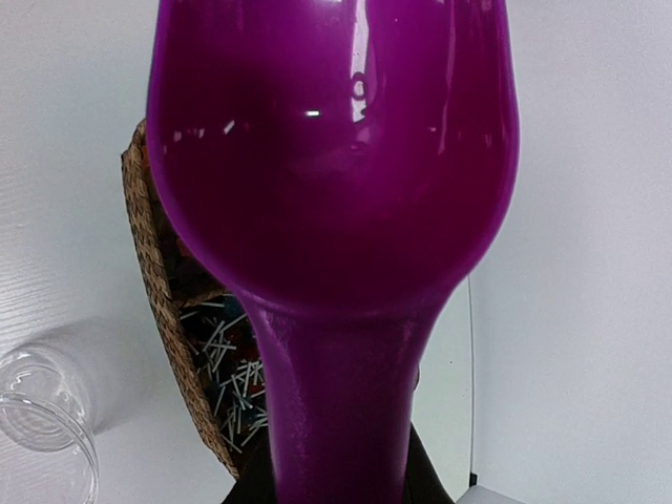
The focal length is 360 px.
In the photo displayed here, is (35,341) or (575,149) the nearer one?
(35,341)

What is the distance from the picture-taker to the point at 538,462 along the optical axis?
0.486 meters

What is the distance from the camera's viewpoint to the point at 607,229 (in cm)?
36.1

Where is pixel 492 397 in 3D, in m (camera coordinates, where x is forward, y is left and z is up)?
(0.548, -0.285, -0.250)

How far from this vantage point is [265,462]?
2.73 inches

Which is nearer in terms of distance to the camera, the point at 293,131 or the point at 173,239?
the point at 293,131

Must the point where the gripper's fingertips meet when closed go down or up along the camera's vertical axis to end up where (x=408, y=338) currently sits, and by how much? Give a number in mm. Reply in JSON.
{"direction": "up", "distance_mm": 41}

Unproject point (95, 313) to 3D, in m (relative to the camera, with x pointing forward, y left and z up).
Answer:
(0.222, 0.169, -0.044)

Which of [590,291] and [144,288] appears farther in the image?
[590,291]

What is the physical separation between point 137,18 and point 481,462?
2.773 ft

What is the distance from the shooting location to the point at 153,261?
0.623 ft

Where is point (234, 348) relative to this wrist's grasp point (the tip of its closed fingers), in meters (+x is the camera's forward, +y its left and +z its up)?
(0.166, 0.070, -0.020)

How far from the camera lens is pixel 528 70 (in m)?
0.389

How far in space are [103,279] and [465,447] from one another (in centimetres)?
61.2

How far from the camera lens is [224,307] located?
0.854ft

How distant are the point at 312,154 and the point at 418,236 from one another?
3.3cm

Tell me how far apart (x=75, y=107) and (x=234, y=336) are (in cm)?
21.3

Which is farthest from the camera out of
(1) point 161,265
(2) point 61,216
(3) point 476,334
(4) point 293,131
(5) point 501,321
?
(3) point 476,334

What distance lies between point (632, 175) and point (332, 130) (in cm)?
43.8

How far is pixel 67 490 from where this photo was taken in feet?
0.632

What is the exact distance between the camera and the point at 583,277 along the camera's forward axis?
399mm

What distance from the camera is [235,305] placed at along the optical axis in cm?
26.7

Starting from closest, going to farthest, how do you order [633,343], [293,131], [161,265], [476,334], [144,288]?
[293,131] → [161,265] → [144,288] → [633,343] → [476,334]

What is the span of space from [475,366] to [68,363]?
0.572 meters

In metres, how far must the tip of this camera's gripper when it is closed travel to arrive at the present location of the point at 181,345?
0.130

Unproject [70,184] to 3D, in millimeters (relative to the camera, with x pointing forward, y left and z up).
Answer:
(209, 183, 49)

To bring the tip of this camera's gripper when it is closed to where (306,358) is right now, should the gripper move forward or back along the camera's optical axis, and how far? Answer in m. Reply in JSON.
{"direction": "back", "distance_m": 0.050}
